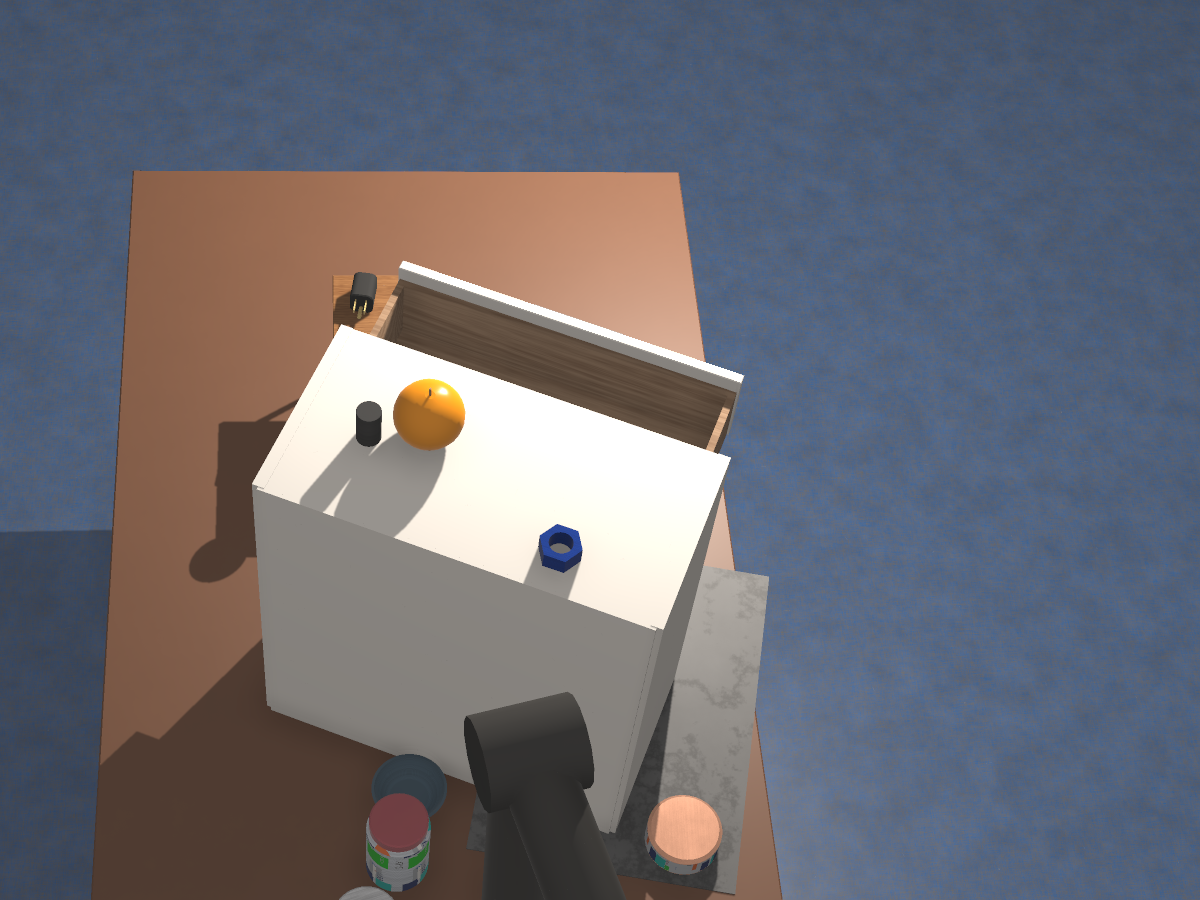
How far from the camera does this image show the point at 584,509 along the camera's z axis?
207.8cm

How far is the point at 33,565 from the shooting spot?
3.53m

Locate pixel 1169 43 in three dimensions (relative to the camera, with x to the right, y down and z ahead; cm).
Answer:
(123.7, -88.3, 455.4)

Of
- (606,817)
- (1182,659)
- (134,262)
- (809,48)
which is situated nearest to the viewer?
(606,817)

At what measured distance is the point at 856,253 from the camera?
13.495 ft

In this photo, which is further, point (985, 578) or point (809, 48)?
point (809, 48)

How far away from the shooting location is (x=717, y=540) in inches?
103.20

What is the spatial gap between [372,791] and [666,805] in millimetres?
331

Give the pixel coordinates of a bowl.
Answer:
(411, 780)

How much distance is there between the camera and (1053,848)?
134.12 inches

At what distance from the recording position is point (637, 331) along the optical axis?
2.80 metres

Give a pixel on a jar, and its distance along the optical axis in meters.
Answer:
(397, 842), 2.221 meters

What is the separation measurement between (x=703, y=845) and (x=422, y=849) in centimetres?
32.0

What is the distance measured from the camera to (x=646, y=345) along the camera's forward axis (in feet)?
7.30

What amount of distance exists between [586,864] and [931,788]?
186.0 centimetres

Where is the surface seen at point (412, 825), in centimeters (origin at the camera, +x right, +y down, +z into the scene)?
(-20.0, 40.0, 223.4)

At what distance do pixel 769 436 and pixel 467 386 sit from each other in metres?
1.74

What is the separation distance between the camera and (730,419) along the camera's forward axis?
2.26m

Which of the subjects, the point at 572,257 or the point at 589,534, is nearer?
the point at 589,534
